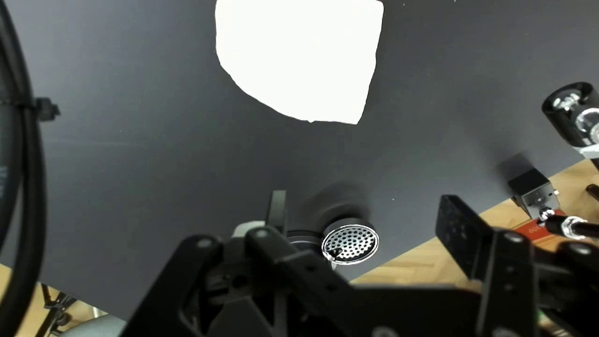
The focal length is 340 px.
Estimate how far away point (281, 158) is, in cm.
47.3
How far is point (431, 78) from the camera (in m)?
0.425
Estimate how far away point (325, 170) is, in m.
0.492
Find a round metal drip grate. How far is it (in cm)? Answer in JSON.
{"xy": [351, 244], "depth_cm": 54.2}
